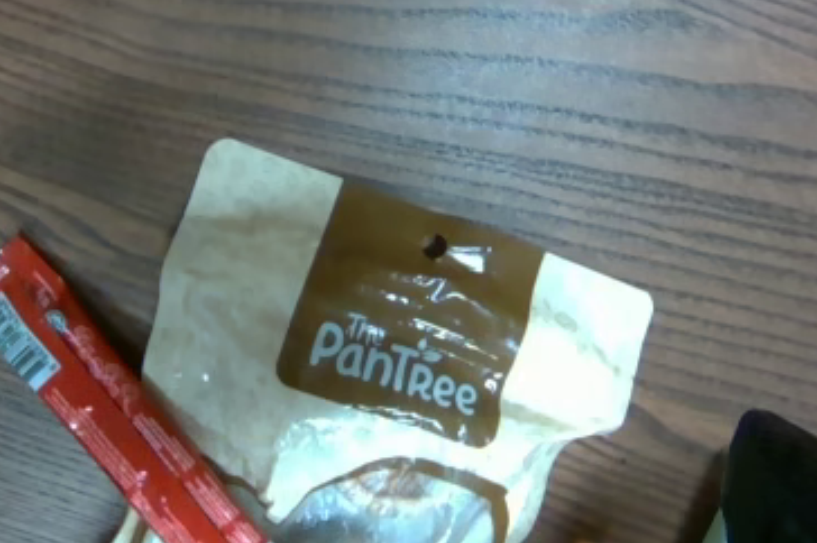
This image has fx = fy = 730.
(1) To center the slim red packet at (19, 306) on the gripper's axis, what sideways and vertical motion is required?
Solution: It's 3.8 inches to the left and 2.4 inches down in the gripper's frame.
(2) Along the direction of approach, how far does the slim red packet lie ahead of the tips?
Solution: Roughly 4.8 inches.
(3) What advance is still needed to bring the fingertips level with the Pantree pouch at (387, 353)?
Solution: About 4.2 inches along the axis.
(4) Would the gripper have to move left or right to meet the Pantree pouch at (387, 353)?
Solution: Should be right.
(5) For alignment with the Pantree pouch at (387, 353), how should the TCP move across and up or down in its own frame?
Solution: The alignment correction needed for the Pantree pouch at (387, 353) in the gripper's own frame is 0.7 inches to the right and 2.6 inches down.
